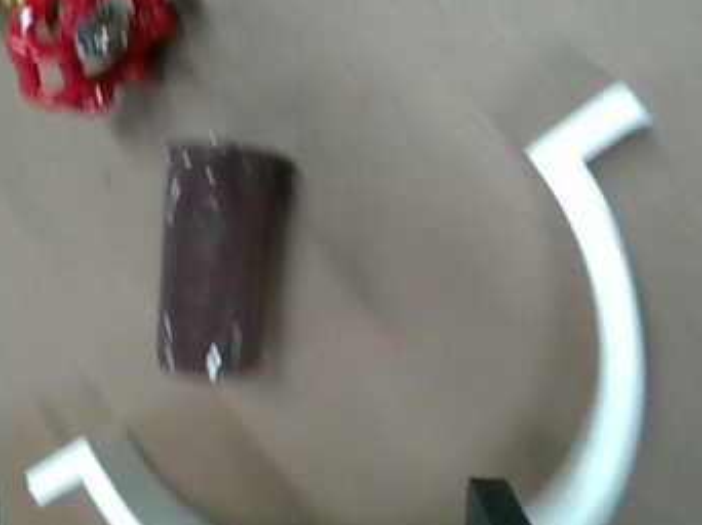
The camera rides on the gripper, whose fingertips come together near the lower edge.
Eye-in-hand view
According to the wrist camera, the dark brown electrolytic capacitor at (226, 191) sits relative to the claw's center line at 2.6 inches up.
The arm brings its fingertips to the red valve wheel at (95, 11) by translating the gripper 1.5 inches left, 4.4 inches up and 1.8 inches forward.
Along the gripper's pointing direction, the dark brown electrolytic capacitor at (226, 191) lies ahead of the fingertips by 2.0 inches.
